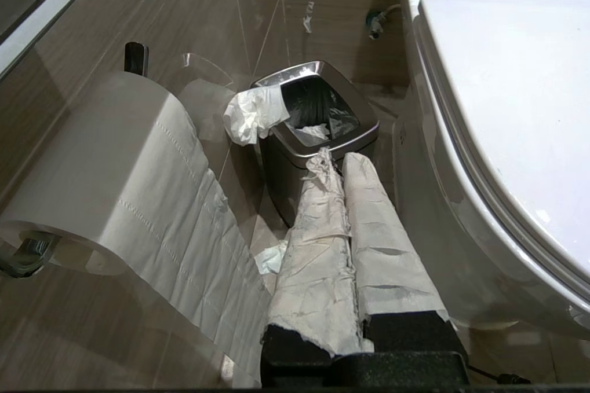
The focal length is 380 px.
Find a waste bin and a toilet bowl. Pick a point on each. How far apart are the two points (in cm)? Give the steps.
Waste bin: pixel (333, 121), depth ≈ 76.1 cm
Toilet bowl: pixel (534, 137), depth ≈ 40.5 cm
Difference across the image ≈ 20.7 cm
Depth difference = 76.1 − 40.5 = 35.6 cm
Total distance = √(difference across the image² + depth difference²) = √(20.7² + 35.6²) = 41.2 cm
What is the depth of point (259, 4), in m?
0.766
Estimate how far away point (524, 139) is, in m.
0.404
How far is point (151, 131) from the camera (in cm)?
21.4
